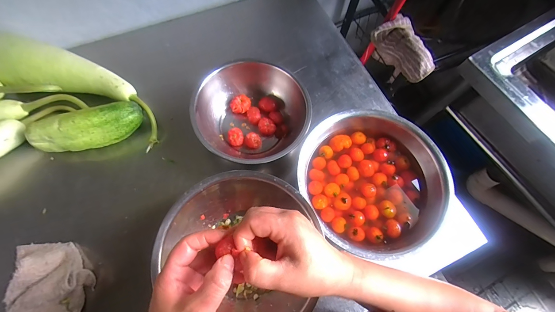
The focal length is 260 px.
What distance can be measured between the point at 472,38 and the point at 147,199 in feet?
3.84

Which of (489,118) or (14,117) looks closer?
(14,117)

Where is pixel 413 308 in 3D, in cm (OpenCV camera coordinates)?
(14.0, 15.7, 26.4)

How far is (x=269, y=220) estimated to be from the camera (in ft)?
0.78

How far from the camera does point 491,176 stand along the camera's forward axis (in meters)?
1.02

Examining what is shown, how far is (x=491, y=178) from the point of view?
102.6 cm

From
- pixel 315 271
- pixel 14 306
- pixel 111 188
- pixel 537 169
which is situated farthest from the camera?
pixel 537 169

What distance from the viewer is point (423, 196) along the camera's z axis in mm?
455

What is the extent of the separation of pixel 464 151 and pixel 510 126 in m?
0.45

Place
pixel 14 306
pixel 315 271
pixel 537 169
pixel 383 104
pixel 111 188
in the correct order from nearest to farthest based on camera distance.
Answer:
pixel 315 271
pixel 14 306
pixel 111 188
pixel 383 104
pixel 537 169

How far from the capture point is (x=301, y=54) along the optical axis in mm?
602

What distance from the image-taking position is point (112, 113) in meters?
0.46

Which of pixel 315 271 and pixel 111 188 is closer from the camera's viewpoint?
pixel 315 271

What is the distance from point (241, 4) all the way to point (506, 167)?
0.89 m

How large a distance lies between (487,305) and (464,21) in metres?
1.03

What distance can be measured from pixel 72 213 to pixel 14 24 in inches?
16.37

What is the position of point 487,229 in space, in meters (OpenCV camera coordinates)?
(1.057, 0.370, 1.285)

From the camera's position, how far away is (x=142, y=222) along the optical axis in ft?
1.51

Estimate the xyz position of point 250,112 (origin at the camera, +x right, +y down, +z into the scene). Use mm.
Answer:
(-55, -89, 530)

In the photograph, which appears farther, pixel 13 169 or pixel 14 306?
pixel 13 169

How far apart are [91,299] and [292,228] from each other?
0.40m

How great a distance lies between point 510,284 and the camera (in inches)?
50.94

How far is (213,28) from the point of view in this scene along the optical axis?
0.64m
